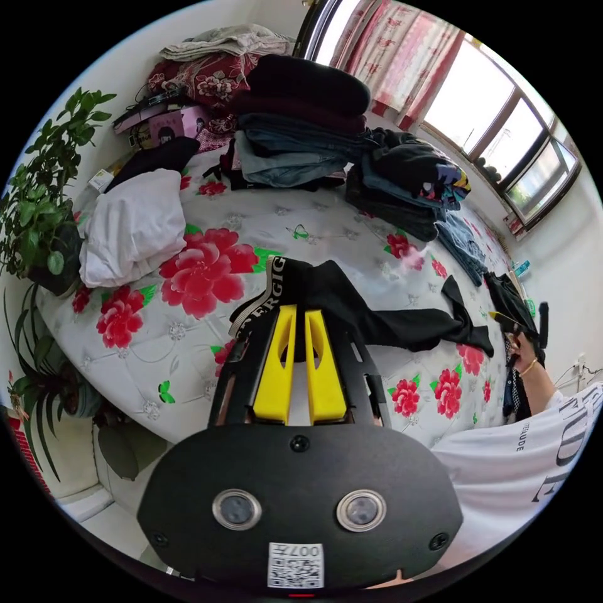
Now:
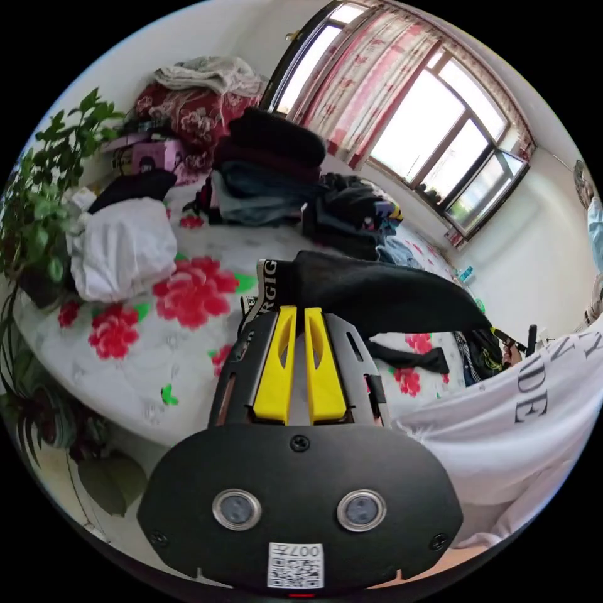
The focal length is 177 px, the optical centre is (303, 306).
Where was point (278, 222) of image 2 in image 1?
[315, 184]
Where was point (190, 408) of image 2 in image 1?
[190, 404]
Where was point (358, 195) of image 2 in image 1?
[416, 153]
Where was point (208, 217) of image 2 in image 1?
[231, 181]
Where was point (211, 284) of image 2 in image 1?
[225, 262]
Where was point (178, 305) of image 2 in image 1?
[184, 288]
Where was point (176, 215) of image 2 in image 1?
[196, 182]
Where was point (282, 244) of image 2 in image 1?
[319, 211]
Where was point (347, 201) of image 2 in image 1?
[401, 159]
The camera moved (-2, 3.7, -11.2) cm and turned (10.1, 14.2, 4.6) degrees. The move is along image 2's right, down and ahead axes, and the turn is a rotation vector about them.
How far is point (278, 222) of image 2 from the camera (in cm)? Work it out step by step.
Same point in image 1: (315, 184)
Lens distortion: too large to triangulate
Estimated depth ≈ 70.8 cm
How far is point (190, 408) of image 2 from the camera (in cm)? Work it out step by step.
Same point in image 1: (190, 404)
Lens distortion: too large to triangulate
Estimated depth ≈ 26.3 cm
